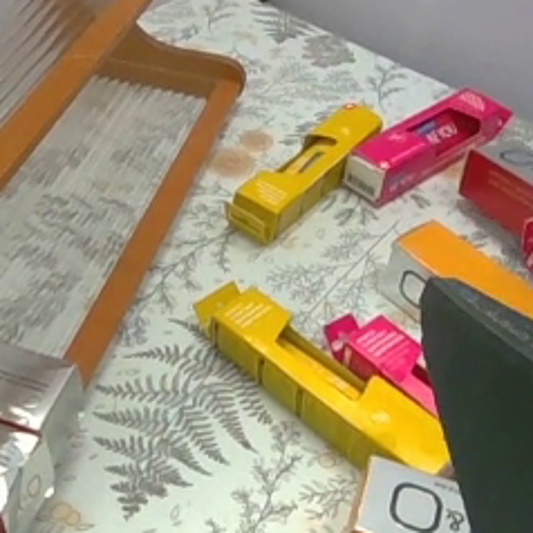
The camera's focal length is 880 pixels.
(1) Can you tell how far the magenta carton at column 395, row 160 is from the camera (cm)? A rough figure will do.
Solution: approx. 66 cm
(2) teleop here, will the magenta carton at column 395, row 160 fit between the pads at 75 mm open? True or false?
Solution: true
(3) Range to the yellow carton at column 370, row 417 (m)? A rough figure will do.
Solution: approx. 0.47 m
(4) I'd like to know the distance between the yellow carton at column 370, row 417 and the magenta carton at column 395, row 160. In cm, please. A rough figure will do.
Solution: approx. 25 cm
